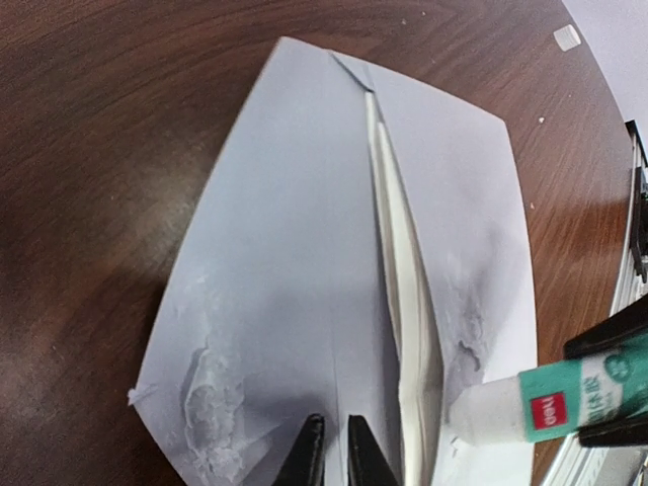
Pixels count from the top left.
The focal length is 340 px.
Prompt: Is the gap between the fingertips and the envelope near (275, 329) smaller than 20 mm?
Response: no

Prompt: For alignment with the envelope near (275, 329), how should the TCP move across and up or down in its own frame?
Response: It's 0.7 in left and 1.2 in up.

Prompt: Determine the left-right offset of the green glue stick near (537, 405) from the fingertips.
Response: Probably 2.2 in right.

